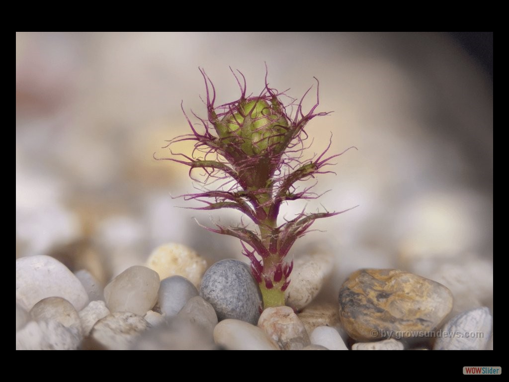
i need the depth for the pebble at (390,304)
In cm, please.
6.3 centimeters or so.
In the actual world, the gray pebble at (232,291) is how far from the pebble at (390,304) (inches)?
About 0.5 inches, straight-line.
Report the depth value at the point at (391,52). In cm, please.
It's roughly 7.0 centimeters from the lens.
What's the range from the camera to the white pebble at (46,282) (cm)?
Its depth is about 6.7 centimeters.
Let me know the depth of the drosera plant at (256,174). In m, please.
It's roughly 0.063 meters from the lens.
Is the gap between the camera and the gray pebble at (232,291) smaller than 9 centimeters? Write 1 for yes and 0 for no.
1
